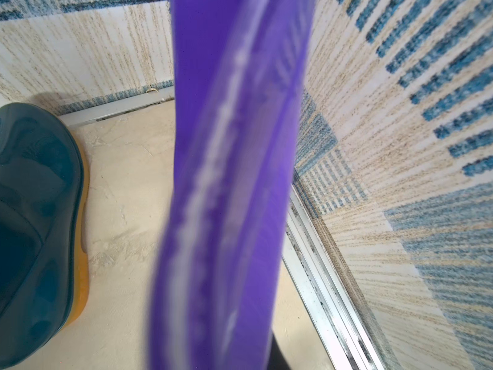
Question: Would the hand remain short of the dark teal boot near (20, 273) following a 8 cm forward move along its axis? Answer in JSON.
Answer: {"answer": false}

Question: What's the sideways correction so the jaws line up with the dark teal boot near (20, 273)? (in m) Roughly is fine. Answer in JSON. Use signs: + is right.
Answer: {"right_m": -0.18}

